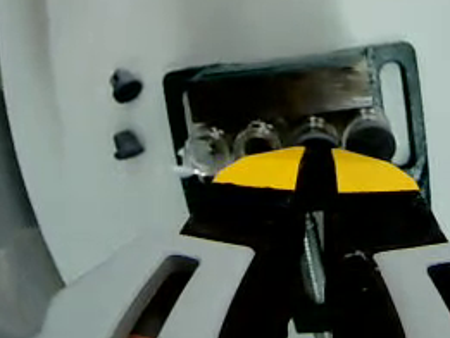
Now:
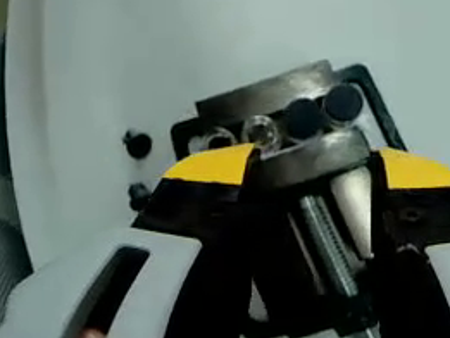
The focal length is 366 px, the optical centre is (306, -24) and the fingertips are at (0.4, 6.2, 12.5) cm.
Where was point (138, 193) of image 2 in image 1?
[125, 146]
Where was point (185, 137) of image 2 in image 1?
[178, 89]
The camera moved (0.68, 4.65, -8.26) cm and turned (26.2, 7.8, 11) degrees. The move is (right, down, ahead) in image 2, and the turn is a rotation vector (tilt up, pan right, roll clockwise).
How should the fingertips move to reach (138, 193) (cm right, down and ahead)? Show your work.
Same point in image 1: (125, 146)
Lens distortion: large, but it has little effect on this depth
Without the rotation = (125, 146) rotated by (-26.2, -7.8, -11) degrees = (23, 541)
Parallax in y = 541 - 193 = 348 px
Pixels from centre = 541 - (-24) = 565 px
Depth = (focal length · move down - pixels from centre · move ahead) / parallax = (366 · 4.65 - 565 · (-8.26)) / 348 = (1701.9 - (-4666.9)) / 348 = 6368.8 / 348 = 18.3 cm
Right of the camera ≈ -10.5 cm
Down from the camera ≈ 13.6 cm
Offset = (right, down, depth) - fingertips = (-10.5, 13.6, 18.3) - (0.4, 6.2, 12.5) = (-10.9, 7.4, 5.8) cm
Between the fingers? no
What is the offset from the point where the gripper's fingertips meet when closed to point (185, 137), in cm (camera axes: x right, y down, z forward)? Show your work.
Same point in image 1: (178, 89)
Lens distortion: large, but it has little effect on this depth
Without the rotation = (178, 89) rotated by (-26.2, -7.8, -11) degrees = (116, 383)
Parallax in y = 383 - 137 = 246 px
Pixels from centre = 383 - (-24) = 407 px
Depth = (focal length · move down - pixels from centre · move ahead) / parallax = (366 · 4.65 - 407 · (-8.26)) / 246 = (1701.9 - (-3361.82)) / 246 = 5063.72 / 246 = 20.6 cm
Right of the camera ≈ -7.6 cm
Down from the camera ≈ 10.1 cm
Offset = (right, down, depth) - fingertips = (-7.6, 10.1, 20.6) - (0.4, 6.2, 12.5) = (-8.0, 3.9, 8.1) cm
Between the fingers? no
